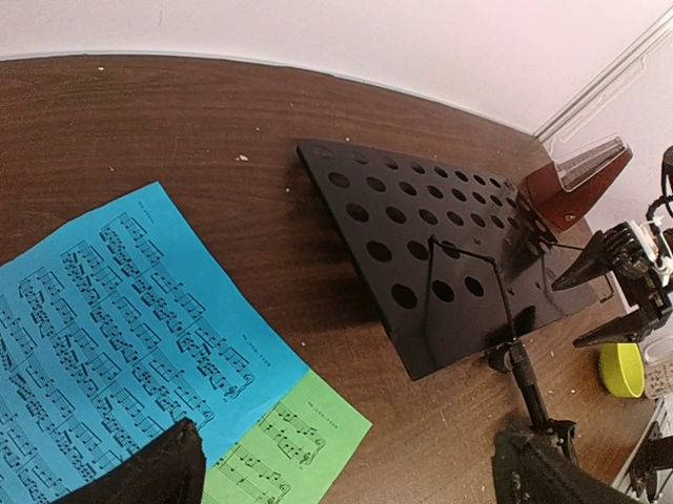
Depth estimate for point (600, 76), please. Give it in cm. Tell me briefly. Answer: About 61.6 cm from the camera.
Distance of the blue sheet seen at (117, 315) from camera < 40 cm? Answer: Yep
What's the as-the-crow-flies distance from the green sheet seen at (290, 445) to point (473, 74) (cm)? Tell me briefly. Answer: ~63.8 cm
